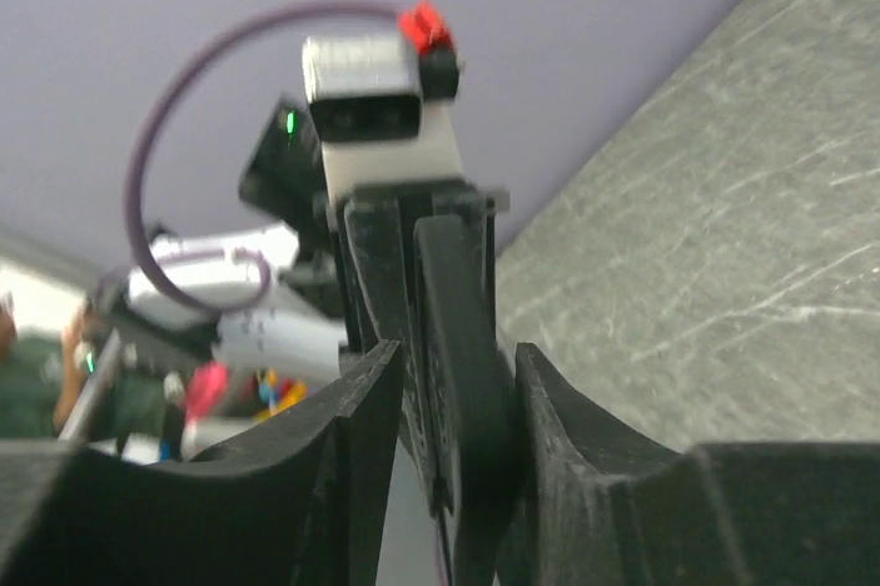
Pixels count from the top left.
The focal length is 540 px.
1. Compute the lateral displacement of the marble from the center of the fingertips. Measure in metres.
right by 0.257
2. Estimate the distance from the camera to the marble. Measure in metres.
0.507
